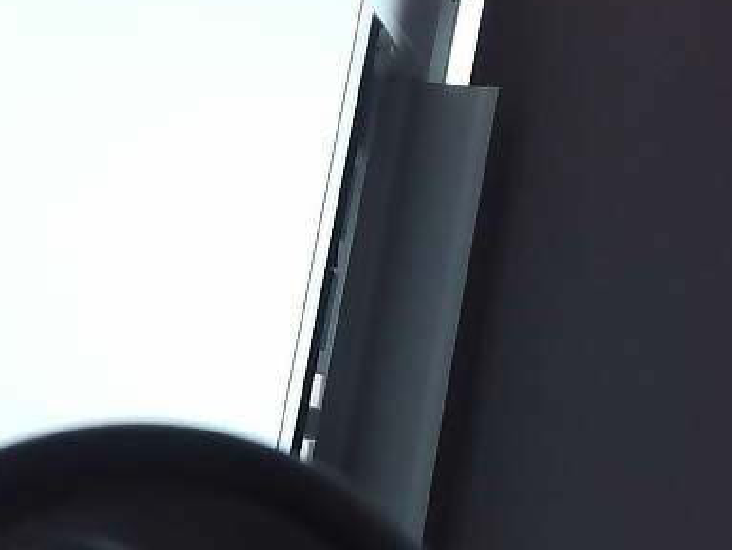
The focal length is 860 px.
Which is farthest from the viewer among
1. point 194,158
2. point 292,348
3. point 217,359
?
point 292,348

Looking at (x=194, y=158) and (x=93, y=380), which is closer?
(x=93, y=380)

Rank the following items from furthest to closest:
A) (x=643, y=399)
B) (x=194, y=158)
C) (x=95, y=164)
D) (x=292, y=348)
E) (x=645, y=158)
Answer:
(x=645, y=158)
(x=643, y=399)
(x=292, y=348)
(x=194, y=158)
(x=95, y=164)

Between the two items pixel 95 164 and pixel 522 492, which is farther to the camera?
pixel 522 492

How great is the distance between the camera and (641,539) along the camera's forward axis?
49.2 centimetres

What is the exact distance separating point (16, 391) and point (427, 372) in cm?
30.7

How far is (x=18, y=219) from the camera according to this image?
0.861 ft

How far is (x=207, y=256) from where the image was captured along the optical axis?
0.367m

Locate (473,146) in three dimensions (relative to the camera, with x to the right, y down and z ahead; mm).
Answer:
(67, -81, 561)

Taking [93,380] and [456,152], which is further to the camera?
[456,152]

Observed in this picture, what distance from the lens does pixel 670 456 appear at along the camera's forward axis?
0.498 m

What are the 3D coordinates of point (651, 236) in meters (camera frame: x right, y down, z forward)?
(0.169, -0.022, 0.534)

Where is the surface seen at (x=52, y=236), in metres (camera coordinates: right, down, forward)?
(-0.102, -0.013, 0.277)

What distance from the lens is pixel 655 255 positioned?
0.530 meters

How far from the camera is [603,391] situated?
520 millimetres

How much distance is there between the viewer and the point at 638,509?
0.497 m

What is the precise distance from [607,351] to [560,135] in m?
0.143

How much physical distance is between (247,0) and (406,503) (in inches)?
11.86

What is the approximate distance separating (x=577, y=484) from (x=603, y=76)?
25.6cm

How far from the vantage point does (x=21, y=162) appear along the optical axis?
0.262 metres

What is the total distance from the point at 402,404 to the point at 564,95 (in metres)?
0.225

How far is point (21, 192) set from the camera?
0.263 meters

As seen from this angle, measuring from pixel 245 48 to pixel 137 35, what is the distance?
7.7cm
